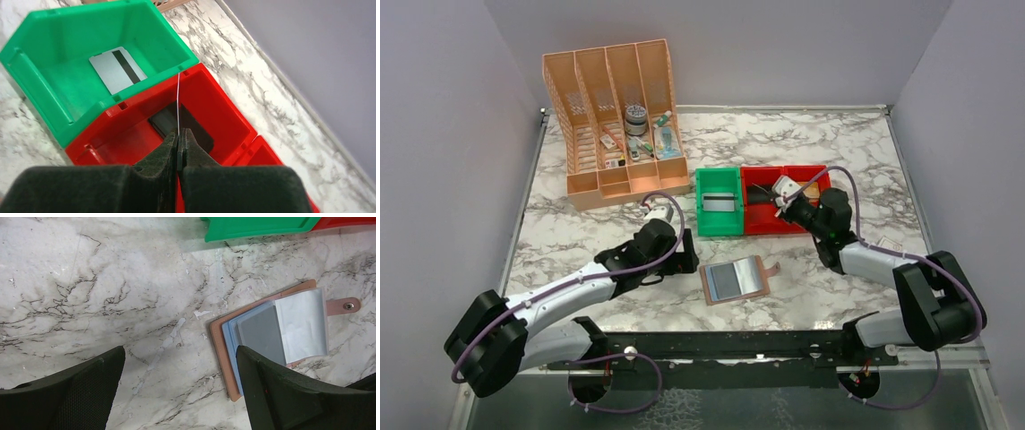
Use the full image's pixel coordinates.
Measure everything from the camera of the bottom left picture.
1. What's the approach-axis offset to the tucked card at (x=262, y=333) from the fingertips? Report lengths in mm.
Approximately 53 mm.
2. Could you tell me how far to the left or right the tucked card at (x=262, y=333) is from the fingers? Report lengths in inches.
3.6 in right or so.
